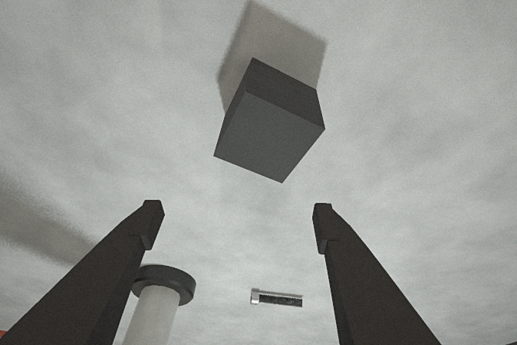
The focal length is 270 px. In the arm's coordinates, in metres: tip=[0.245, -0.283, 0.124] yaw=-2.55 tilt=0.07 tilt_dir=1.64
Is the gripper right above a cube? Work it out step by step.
Cube: at (269, 123)
Going straight down, the gripper lands at: (248, 133)
Offset right in the picture: about 0.012 m
Offset up in the picture: about 0.007 m
Picture right, in the arm's axes = (cos(yaw), sin(yaw)) = (cos(-2.55), sin(-2.55)) = (-0.830, -0.558)
Picture up, in the arm's axes = (-sin(yaw), cos(yaw)) = (0.558, -0.830)
Move = offset right * picture right + offset up * picture up = 0.012 * (-0.830, -0.558) + 0.007 * (0.558, -0.830) = (-0.006, -0.013) m
Target = tip + move = (0.245, -0.283) + (-0.006, -0.013) = (0.239, -0.296) m
Distance to move = sqrt((-0.006)^2 + (-0.013)^2) = 0.014 m
Lined up (within 0.02 m)? 0.014 < 0.02, so yes
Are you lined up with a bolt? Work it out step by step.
Bolt: at (274, 300)
Going straight down, the gripper lands at: (248, 133)
Offset right in the picture: about 0.028 m
Offset up in the picture: about -0.317 m
Picture right, in the arm's axes = (cos(yaw), sin(yaw)) = (cos(-2.55), sin(-2.55)) = (-0.830, -0.558)
Picture up, in the arm's axes = (-sin(yaw), cos(yaw)) = (0.558, -0.830)
Move = offset right * picture right + offset up * picture up = 0.028 * (-0.830, -0.558) + (-0.317) * (0.558, -0.830) = (-0.200, 0.247) m
Target = tip + move = (0.245, -0.283) + (-0.200, 0.247) = (0.045, -0.036) m
Distance to move = sqrt((-0.200)^2 + 0.247^2) = 0.318 m
Lined up (within 0.02 m)? 0.318 >= 0.02, so no
